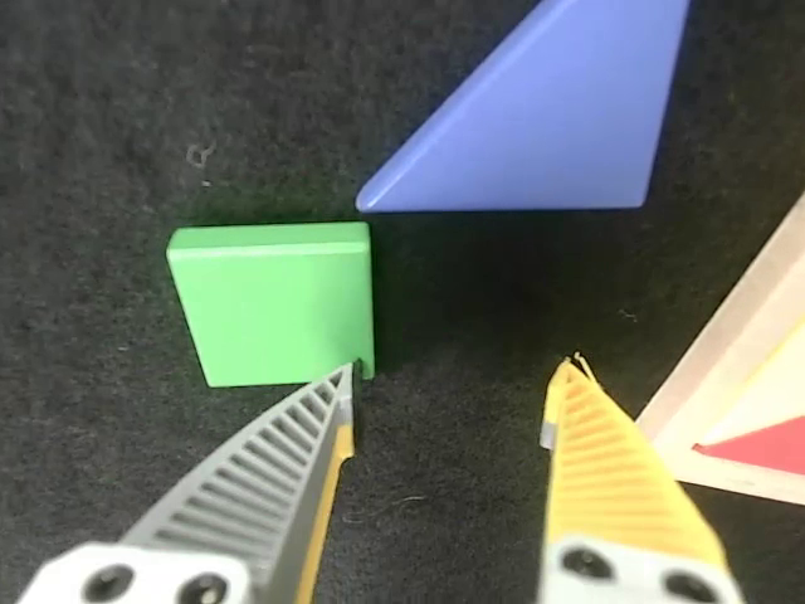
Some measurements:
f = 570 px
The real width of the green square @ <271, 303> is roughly 1.4 inches.
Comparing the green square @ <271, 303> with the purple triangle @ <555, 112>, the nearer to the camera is the purple triangle.
